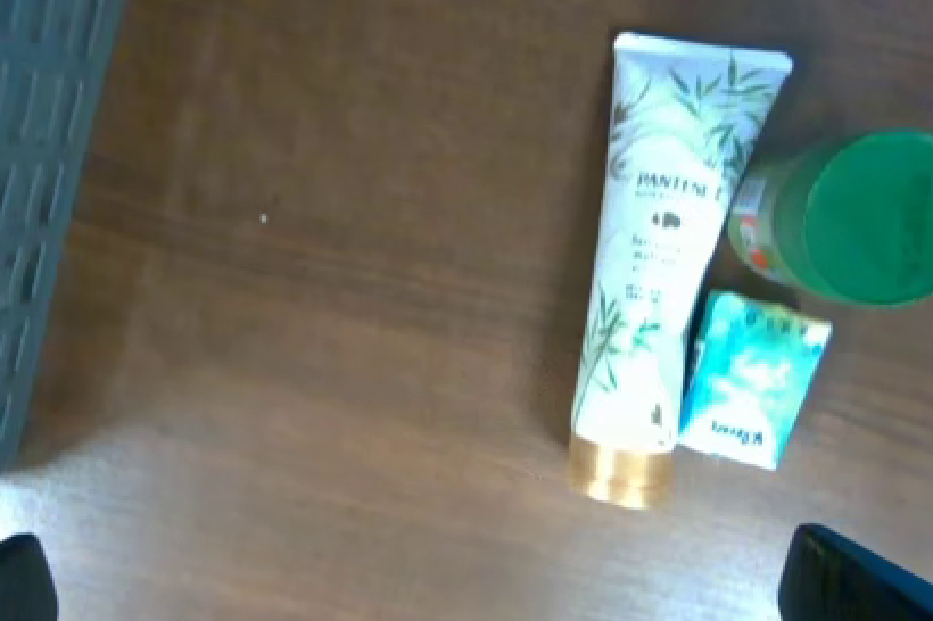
| true width of the pale green pouch | 5 cm. |
| the pale green pouch real-world length | 7 cm. |
| lens-to-tube distance | 33 cm. |
| the green-lidded jar or the pale green pouch in front | The green-lidded jar. |
